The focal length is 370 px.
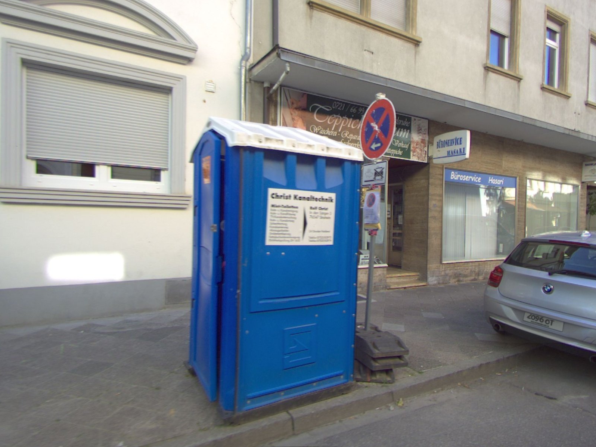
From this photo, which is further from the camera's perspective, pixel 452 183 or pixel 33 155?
pixel 452 183

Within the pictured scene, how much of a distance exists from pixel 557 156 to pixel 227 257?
457 inches

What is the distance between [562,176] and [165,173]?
11295mm

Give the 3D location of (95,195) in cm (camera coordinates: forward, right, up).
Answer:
(486, -267, 36)

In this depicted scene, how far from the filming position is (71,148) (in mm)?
4929

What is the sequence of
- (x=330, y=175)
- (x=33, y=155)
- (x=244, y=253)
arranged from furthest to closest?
(x=33, y=155)
(x=330, y=175)
(x=244, y=253)

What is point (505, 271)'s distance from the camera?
14.0ft

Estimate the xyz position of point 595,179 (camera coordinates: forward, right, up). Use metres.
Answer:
(12.01, 9.76, 1.40)

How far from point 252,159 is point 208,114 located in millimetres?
623

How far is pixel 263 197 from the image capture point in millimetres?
2658

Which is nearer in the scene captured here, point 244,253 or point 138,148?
point 244,253

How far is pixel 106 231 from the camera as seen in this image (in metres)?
5.02

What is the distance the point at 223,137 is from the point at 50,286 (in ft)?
11.9

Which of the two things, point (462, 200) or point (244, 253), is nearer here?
point (244, 253)

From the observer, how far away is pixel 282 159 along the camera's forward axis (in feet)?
9.02

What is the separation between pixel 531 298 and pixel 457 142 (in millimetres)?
4196

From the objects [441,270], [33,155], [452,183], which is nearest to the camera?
[33,155]

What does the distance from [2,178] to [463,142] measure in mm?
7362

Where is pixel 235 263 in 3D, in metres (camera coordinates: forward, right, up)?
(2.60, -0.44, -0.27)

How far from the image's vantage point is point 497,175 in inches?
368

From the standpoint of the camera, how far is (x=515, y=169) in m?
9.73

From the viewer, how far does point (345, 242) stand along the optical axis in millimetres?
3115

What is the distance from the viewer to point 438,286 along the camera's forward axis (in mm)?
7608
